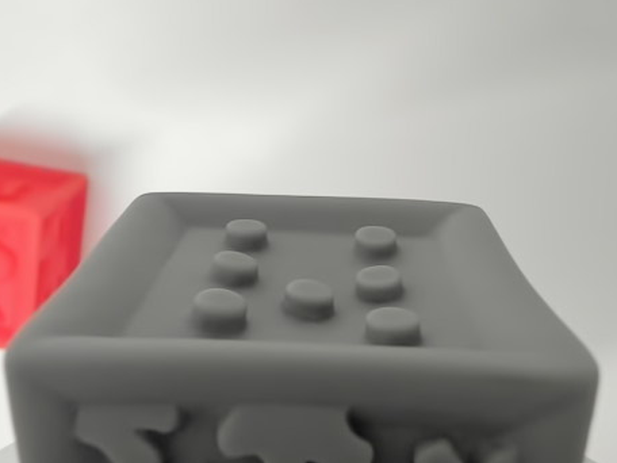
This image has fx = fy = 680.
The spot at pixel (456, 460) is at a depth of 7.2cm.
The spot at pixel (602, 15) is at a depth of 26.0cm.
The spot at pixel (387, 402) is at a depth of 7.0cm.
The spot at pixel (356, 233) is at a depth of 9.7cm.
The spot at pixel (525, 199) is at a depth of 28.3cm.
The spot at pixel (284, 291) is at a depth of 8.4cm.
